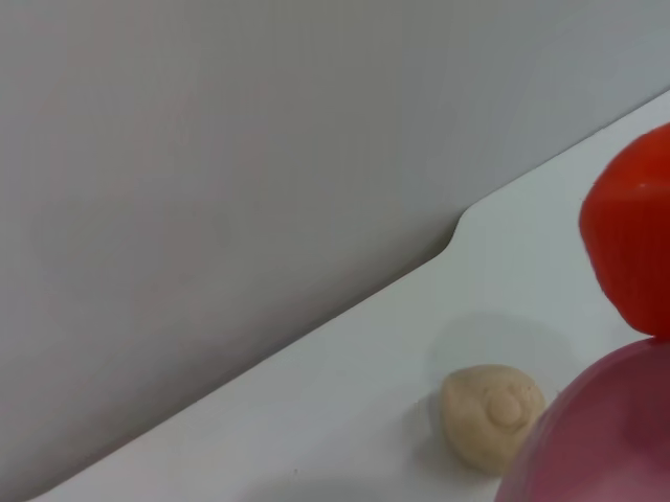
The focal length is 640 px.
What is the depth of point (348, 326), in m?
0.433
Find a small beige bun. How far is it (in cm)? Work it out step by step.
Position in the image: (491, 413)
Edges: (457, 455), (510, 367)
Size in the image = √((510 - 457)² + (455 - 367)²) = 103 px
Real size ≈ 5.6 cm
Depth = focal length × real size / size in the image = 640 × 5.6 / 103 = 34.8 cm
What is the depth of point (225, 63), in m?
0.292
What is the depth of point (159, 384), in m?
0.408
